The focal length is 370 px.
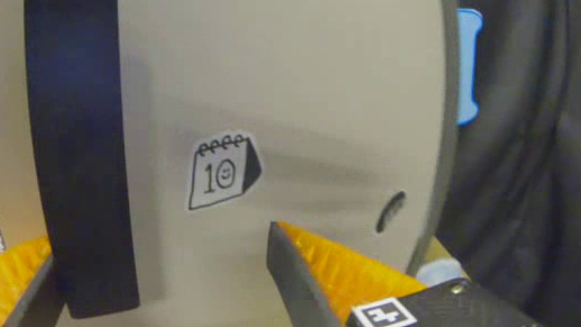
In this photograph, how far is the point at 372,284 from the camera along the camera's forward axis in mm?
115

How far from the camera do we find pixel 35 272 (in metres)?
0.096

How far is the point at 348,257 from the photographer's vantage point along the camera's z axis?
0.134 meters

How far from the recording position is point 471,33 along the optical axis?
34.07 inches

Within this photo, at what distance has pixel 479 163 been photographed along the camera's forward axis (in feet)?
3.234

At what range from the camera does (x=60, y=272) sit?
10.8 cm

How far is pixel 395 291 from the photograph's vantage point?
10.9 centimetres

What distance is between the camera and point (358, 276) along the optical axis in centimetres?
12.1

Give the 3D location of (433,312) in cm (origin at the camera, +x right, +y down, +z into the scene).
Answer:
(4.3, 4.8, 8.9)

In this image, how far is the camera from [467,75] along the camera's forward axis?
2.993 feet
